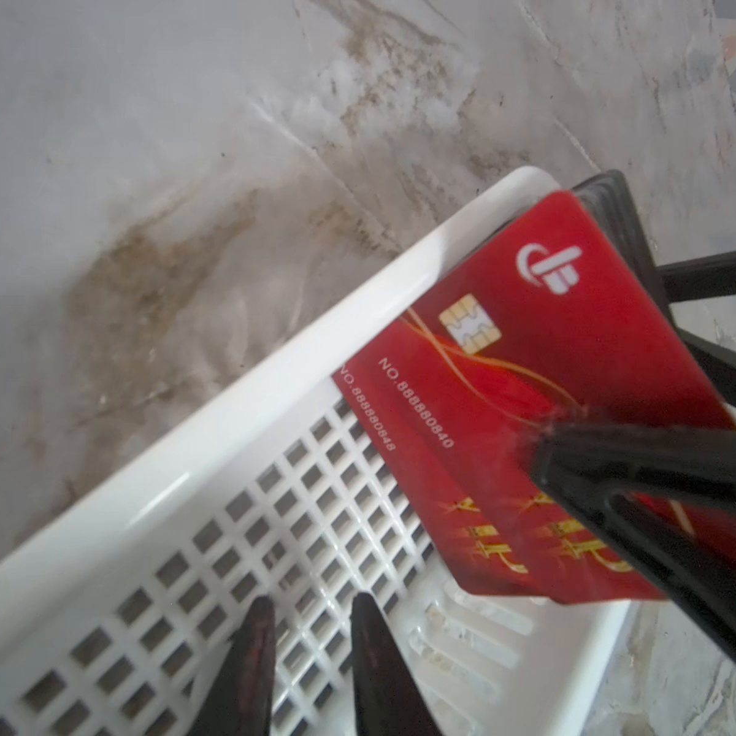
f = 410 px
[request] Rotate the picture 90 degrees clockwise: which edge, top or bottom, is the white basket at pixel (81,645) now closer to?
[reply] top
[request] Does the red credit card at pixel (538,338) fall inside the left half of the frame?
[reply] no
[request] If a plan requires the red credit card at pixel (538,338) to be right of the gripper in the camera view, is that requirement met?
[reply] yes
